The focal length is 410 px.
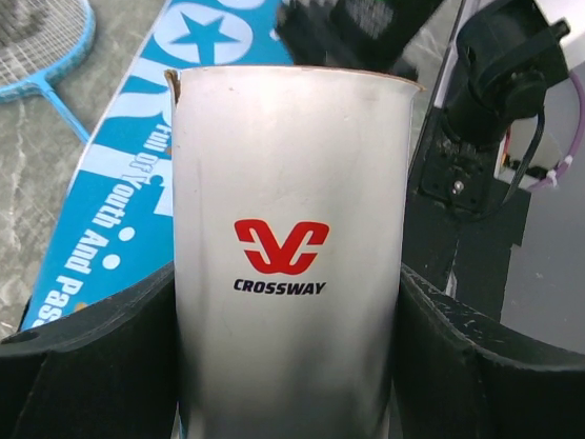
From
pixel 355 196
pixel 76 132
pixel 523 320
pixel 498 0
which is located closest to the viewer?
pixel 355 196

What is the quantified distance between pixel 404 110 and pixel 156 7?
50.4cm

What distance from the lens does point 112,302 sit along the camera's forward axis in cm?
9.9

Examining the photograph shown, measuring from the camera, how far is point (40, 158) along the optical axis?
404 mm

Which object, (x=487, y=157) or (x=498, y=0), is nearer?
(x=498, y=0)

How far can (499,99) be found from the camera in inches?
13.48

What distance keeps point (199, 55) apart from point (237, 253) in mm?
397

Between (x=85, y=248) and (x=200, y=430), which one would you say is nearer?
(x=200, y=430)

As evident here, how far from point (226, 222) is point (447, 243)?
34.2 centimetres

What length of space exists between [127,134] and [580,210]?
45.1 cm

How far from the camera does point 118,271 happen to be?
0.993ft

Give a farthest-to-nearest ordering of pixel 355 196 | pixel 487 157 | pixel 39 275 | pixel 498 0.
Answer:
1. pixel 487 157
2. pixel 498 0
3. pixel 39 275
4. pixel 355 196

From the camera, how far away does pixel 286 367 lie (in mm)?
91

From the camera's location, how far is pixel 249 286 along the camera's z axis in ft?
0.29

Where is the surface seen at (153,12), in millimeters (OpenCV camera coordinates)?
(-166, -248, 493)

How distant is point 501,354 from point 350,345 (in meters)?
0.04

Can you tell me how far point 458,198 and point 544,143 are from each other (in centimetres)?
13.9

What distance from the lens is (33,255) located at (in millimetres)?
364

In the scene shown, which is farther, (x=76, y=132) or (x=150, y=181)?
(x=76, y=132)

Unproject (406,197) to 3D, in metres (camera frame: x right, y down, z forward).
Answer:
(0.115, -0.022, 0.409)

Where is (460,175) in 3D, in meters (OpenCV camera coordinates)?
(0.172, -0.045, 0.414)

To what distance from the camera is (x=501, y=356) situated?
0.07m

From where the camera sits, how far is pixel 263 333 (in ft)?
0.29
